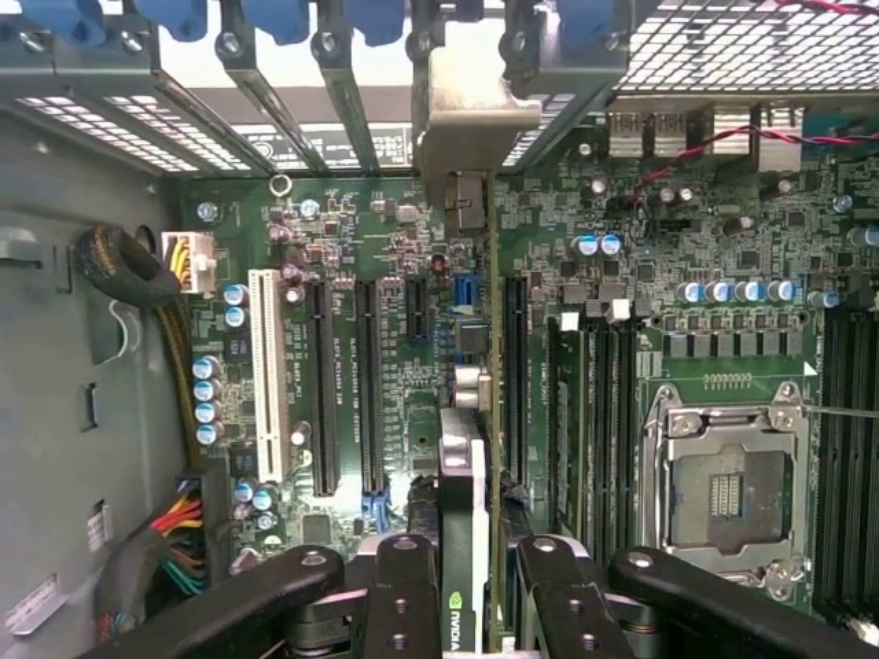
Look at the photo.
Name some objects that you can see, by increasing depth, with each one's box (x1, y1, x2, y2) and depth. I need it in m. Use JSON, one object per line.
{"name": "black cable bundle", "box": [74, 225, 201, 464], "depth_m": 0.161}
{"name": "multicolored wire bundle", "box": [96, 614, 139, 644], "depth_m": 0.164}
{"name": "black cable bundle", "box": [93, 479, 198, 644], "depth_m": 0.168}
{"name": "multicolored wire bundle", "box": [166, 238, 191, 288], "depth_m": 0.196}
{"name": "multicolored wire bundle", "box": [150, 493, 206, 596], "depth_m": 0.197}
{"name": "green motherboard", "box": [181, 152, 879, 611], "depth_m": 0.235}
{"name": "metal cpu socket", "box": [640, 383, 809, 574], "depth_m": 0.240}

